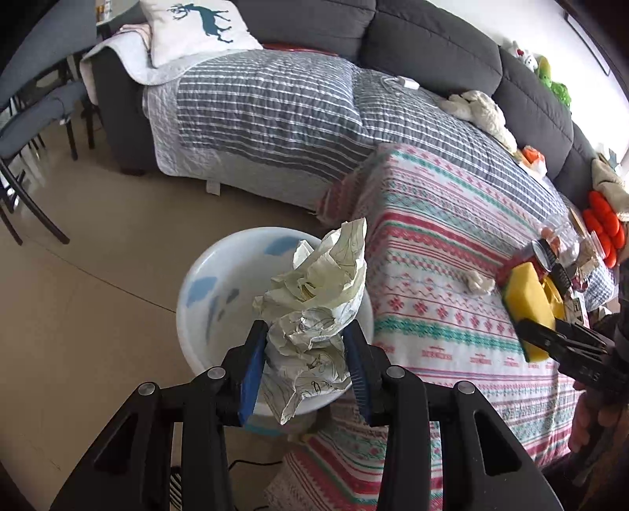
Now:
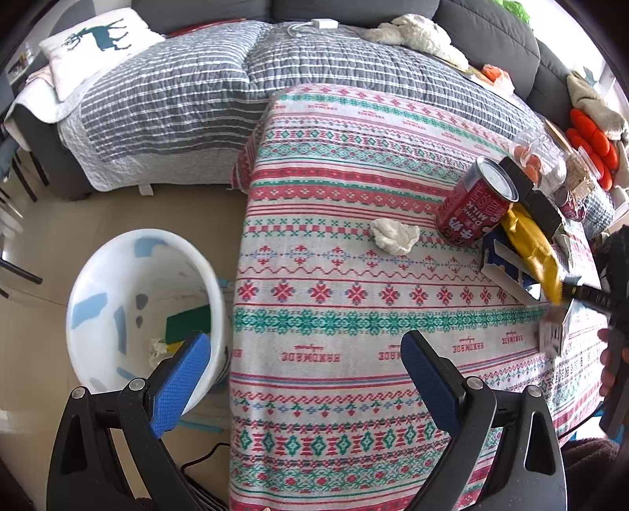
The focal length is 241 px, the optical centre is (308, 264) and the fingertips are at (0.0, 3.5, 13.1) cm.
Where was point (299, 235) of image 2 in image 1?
[427, 271]
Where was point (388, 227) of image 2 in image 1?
[478, 277]
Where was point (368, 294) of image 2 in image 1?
[464, 319]
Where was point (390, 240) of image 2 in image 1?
[479, 285]
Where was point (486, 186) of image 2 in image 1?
[536, 260]
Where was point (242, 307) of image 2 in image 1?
[393, 315]
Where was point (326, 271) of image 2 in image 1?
[444, 298]
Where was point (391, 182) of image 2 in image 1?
[472, 245]
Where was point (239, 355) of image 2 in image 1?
[391, 351]
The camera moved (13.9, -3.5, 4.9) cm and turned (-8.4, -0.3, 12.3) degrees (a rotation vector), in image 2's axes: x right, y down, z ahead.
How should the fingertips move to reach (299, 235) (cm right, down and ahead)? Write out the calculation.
Same point in image 1: (427, 271)
Lens distortion: too large to triangulate
Depth by eye: about 19.9 cm
Right of the camera = (x - centre x) * depth / focal length = (299 - 308) * 19.9 / 241 = -0.7 cm
Down from the camera = (y - centre y) * depth / focal length = (235 - 264) * 19.9 / 241 = -2.4 cm
From the fingertips = (right, down, depth) - fingertips = (-0.7, -2.4, 19.9) - (0.0, 3.5, 13.1) = (-0.7, -5.9, 6.8) cm
If I closed now, would that point be between the fingertips? no
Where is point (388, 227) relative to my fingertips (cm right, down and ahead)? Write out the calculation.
Same point in image 1: (478, 277)
Lens distortion: too large to triangulate
Depth by eye: about 18.9 cm
Right of the camera: about 6.6 cm
Down from the camera: about -3.1 cm
From the fingertips = (right, down, depth) - fingertips = (6.6, -3.1, 18.9) - (0.0, 3.5, 13.1) = (6.6, -6.6, 5.8) cm
If I closed now, would that point be between the fingertips? no
